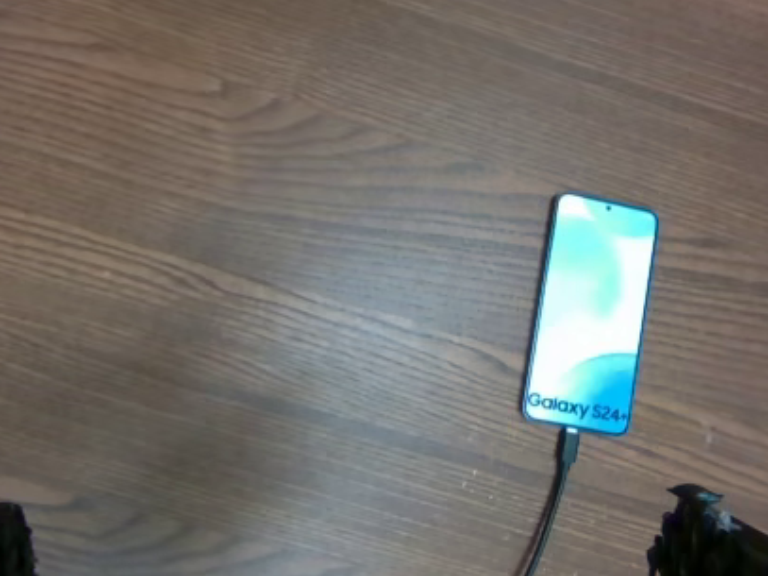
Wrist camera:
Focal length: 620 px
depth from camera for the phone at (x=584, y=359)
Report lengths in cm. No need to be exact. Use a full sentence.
The estimated depth of the phone at (x=584, y=359) from the camera is 41cm.
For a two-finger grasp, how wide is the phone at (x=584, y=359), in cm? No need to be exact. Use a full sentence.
The width across the phone at (x=584, y=359) works out to 7cm.
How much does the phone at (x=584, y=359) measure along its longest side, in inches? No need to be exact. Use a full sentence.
At full length, the phone at (x=584, y=359) measures close to 6in.
